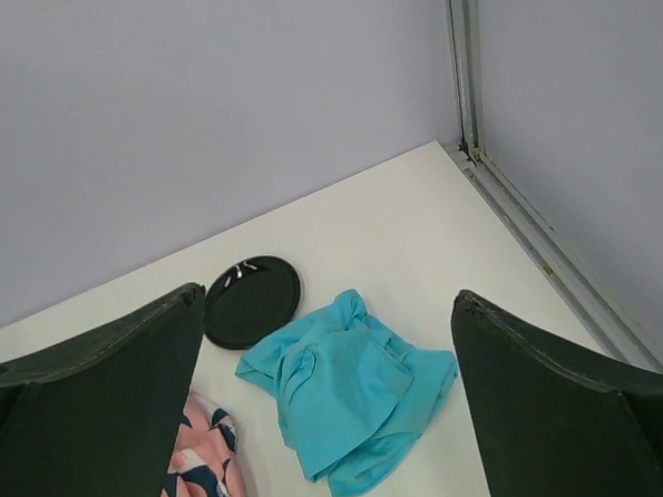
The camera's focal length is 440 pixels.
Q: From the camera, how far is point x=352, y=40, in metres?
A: Approx. 0.569 metres.
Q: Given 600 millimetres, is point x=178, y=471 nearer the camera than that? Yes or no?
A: Yes.
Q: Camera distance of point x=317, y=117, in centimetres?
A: Approx. 63.7 centimetres.
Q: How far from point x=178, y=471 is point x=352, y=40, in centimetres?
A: Approx. 55.8 centimetres.
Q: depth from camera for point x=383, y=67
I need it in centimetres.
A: Approx. 60.7 centimetres.
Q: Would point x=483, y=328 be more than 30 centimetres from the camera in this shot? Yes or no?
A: No.
